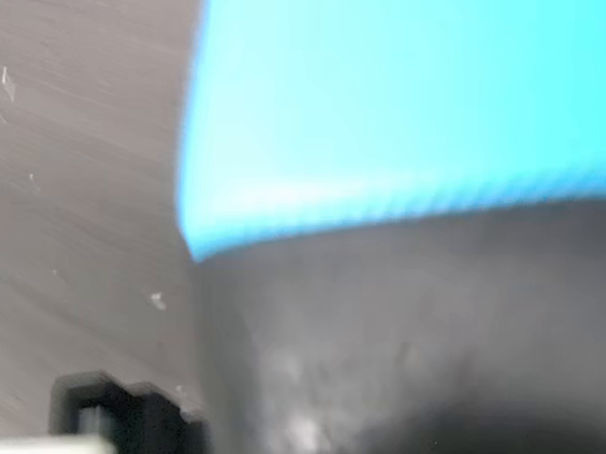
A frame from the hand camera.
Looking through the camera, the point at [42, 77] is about 41.1 centimetres away.
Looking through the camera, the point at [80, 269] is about 37.1 centimetres away.
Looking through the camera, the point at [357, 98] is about 5.6 centimetres away.
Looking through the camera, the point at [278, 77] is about 5.9 centimetres away.
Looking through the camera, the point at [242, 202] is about 5.9 centimetres away.
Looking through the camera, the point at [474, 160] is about 5.2 centimetres away.
